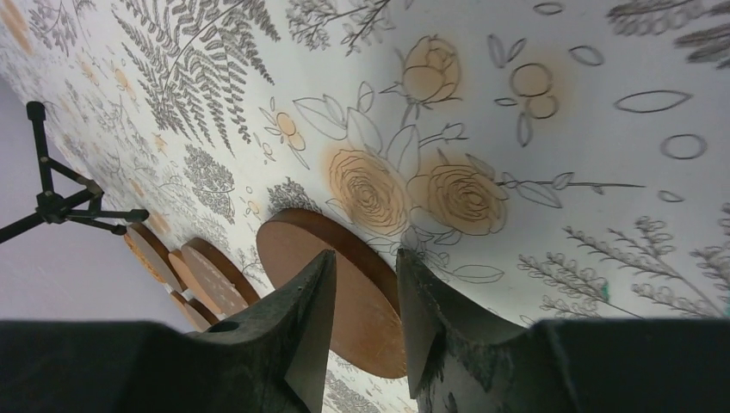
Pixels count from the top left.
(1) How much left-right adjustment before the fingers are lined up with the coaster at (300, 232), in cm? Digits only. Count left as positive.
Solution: +3.1
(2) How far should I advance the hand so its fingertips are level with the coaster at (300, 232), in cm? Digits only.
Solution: 2.2
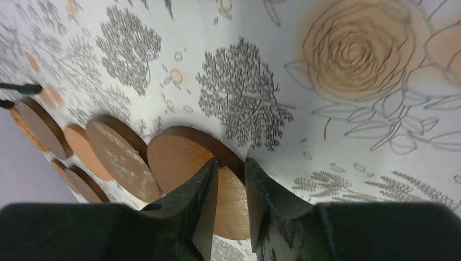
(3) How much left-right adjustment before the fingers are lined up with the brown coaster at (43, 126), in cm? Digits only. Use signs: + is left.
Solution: +27.3
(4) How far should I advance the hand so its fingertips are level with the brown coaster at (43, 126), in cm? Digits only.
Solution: 14.1
